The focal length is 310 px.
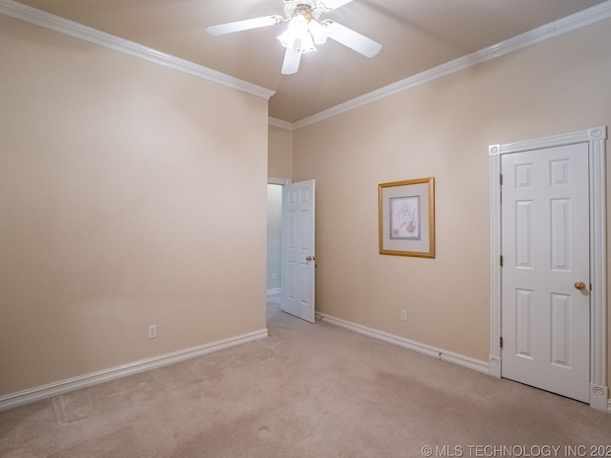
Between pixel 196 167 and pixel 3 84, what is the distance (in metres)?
1.46

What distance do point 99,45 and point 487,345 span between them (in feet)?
14.0

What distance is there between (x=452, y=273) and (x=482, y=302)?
0.36 metres

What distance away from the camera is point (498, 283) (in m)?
2.68

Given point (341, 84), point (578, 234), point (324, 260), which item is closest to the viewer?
point (578, 234)

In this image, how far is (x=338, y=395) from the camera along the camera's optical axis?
7.85ft

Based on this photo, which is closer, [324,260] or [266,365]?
[266,365]

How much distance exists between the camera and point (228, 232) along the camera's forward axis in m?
3.37

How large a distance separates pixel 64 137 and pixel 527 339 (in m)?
4.11

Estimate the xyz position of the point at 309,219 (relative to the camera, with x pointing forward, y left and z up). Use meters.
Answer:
(4.22, -0.06, 0.14)

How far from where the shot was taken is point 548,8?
86.7 inches

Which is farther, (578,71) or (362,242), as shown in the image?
(362,242)

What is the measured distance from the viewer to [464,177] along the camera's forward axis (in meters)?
2.90

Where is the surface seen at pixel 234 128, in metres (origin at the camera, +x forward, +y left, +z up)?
(3.41, 0.80, 1.12)

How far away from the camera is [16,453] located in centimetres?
179

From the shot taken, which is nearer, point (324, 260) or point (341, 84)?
point (341, 84)

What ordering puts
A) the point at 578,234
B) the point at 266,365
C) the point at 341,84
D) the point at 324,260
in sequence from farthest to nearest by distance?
the point at 324,260
the point at 341,84
the point at 266,365
the point at 578,234

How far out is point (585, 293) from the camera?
7.40 ft

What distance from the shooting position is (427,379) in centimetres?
265

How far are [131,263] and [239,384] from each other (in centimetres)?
143

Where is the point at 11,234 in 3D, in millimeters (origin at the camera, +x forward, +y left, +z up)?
(2256, 2148, -43)

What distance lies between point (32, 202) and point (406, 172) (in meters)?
3.37

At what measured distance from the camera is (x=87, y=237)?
2.55 m
